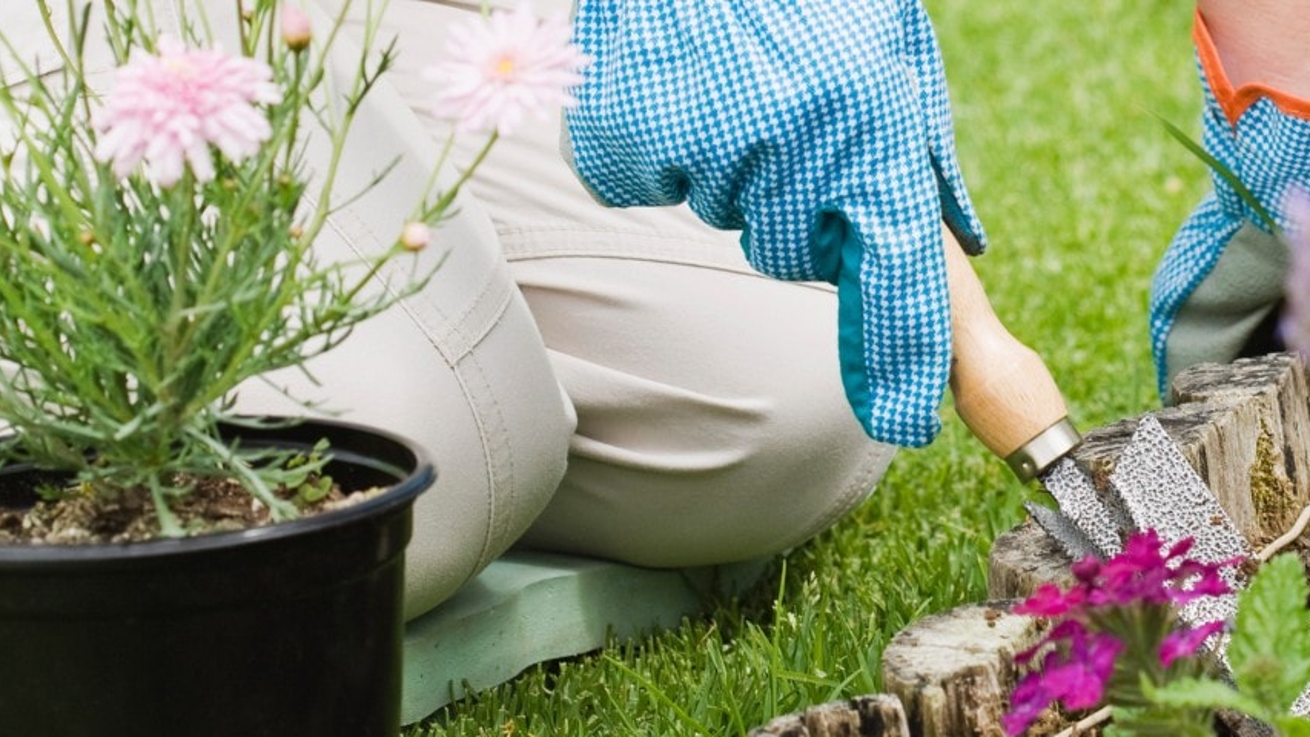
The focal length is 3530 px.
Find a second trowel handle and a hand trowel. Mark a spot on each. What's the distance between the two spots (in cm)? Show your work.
Second trowel handle: pixel (1000, 378), depth ≈ 120.4 cm
Hand trowel: pixel (1049, 442), depth ≈ 120.8 cm
Offset in the image plane ≈ 2.8 cm
Depth offset = 120.8 − 120.4 = 0.4 cm
Distance = √(offset in the image plane² + depth offset²) = √(2.8² + 0.4²) = 2.8 cm
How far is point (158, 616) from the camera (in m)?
0.962
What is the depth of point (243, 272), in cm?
96.8
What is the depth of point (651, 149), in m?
1.152
